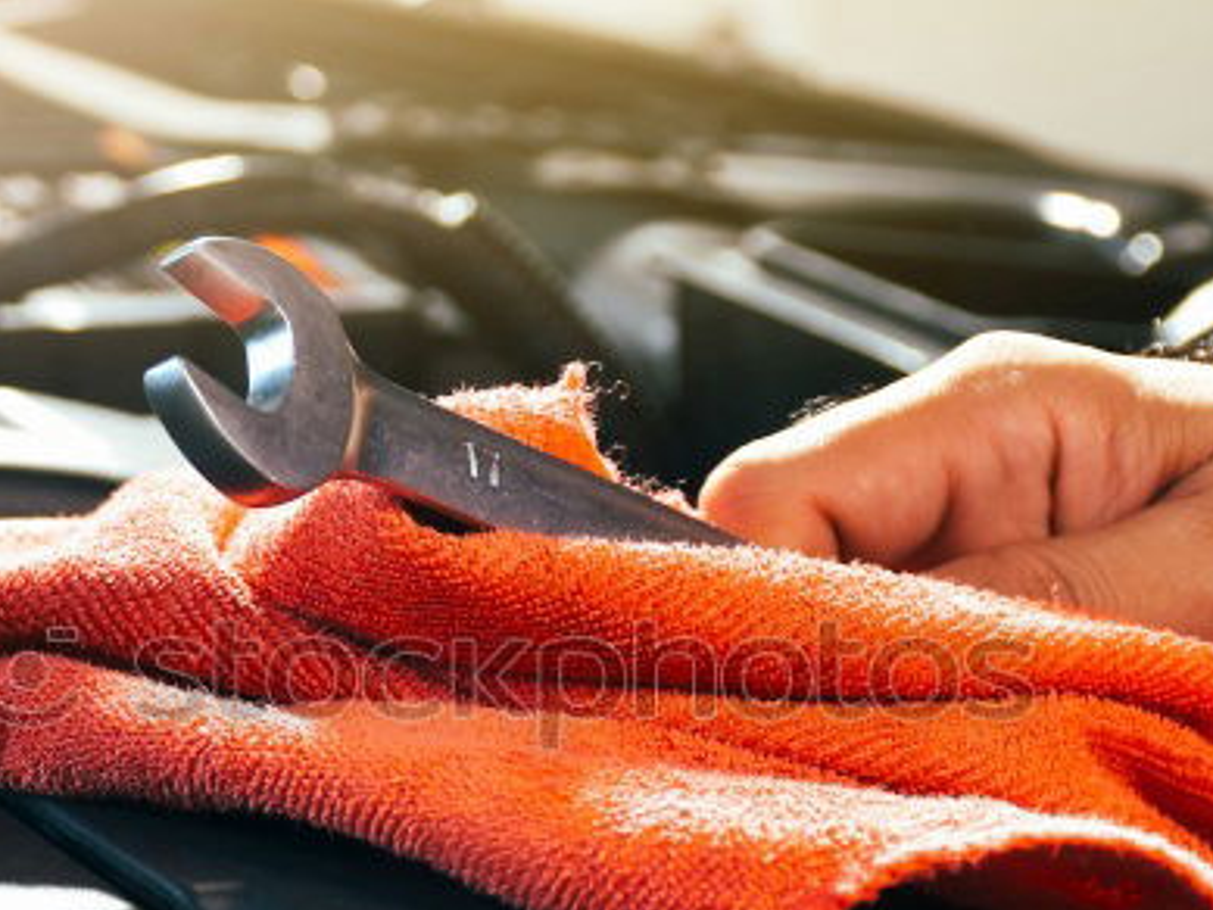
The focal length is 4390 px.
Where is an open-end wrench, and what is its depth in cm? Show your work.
Location: (360, 416)
Opposite edges: (160, 266), (728, 540)
Apparent span = √((728 − 160)² + (540 − 266)²) = 631 px
Actual span ≈ 9.3 cm
Depth = focal length × actual span / apparent span = 4390 × 9.3 / 631 = 64.7 cm
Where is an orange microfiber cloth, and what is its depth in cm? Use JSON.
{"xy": [718, 758], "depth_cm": 61.4}
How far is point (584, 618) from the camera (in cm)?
63.0
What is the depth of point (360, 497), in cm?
64.2
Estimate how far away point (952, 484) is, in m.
0.76
